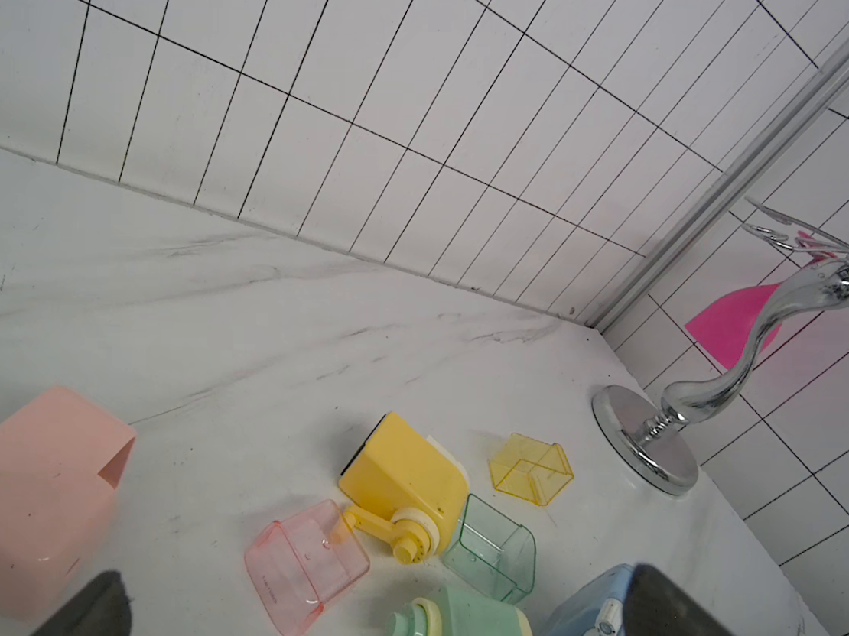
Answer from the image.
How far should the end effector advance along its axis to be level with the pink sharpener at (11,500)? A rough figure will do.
4 inches
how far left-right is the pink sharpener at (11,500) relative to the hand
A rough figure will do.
6 inches to the left
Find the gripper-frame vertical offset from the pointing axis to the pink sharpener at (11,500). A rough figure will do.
3 inches down
